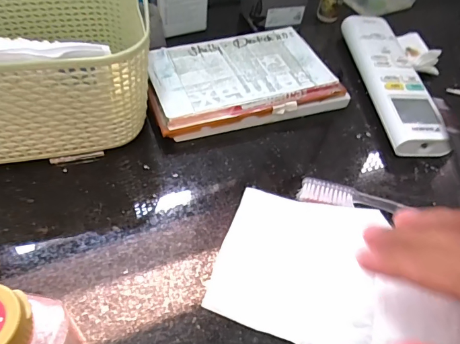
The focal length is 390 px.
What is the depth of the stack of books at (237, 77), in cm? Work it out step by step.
Edges: (149, 106), (331, 71)
True size across the line of sight ≈ 15.6 cm
Size in the image = √((331 - 149)² + (106 - 71)²) = 185 px
Depth = focal length · true size / size in the image = 390 · 15.6 / 185 = 32.9 cm
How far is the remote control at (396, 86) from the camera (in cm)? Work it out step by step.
Edges: (365, 16), (428, 157)
True size across the line of sight ≈ 13.8 cm
Size in the image = √((428 - 365)² + (157 - 16)²) = 154 px
Depth = focal length · true size / size in the image = 390 · 13.8 / 154 = 34.9 cm
